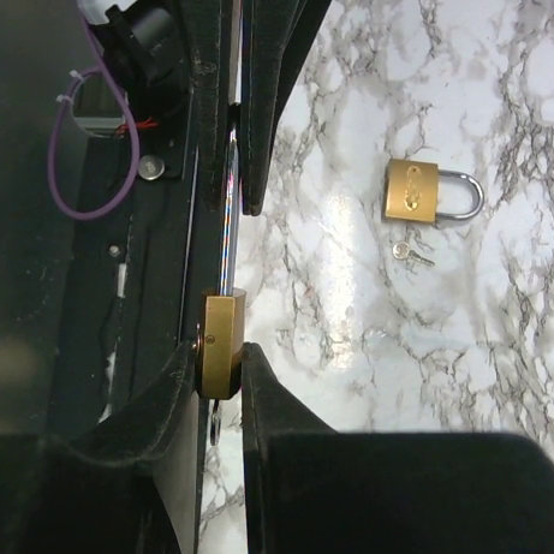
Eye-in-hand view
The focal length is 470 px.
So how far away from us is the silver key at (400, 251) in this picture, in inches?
19.1 in

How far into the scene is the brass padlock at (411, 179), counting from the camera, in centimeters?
48.6 cm

